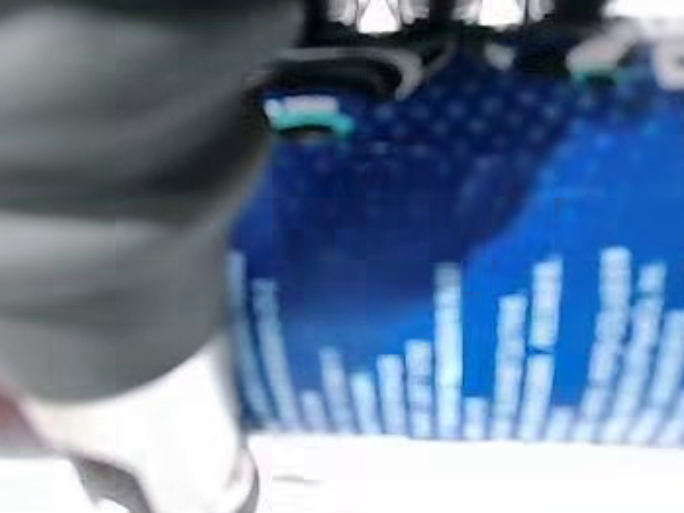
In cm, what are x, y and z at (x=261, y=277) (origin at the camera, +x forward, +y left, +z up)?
(7.8, 1.0, -0.3)

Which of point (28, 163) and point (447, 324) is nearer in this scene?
point (28, 163)

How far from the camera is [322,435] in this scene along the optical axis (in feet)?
0.306

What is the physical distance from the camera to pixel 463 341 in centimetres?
7.6

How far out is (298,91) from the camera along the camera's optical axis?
3.28 inches

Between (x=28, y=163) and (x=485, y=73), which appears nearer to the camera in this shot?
(x=28, y=163)

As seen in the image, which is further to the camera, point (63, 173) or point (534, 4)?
point (534, 4)

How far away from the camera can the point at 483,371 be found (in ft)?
0.263

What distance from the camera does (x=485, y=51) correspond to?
0.079 m

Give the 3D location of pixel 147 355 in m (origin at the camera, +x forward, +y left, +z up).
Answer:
(0.067, 0.021, -0.011)

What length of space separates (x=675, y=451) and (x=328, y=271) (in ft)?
0.206

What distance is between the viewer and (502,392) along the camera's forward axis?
0.085 meters

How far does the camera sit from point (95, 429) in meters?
0.073

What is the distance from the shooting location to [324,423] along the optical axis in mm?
89

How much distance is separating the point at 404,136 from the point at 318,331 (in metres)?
0.026

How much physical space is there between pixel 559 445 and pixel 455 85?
0.056 meters

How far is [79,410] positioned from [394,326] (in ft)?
0.127

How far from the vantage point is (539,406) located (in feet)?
0.286

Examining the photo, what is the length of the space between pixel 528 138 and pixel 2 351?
0.062 metres

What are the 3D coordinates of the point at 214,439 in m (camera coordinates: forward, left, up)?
(0.081, 0.017, -0.025)
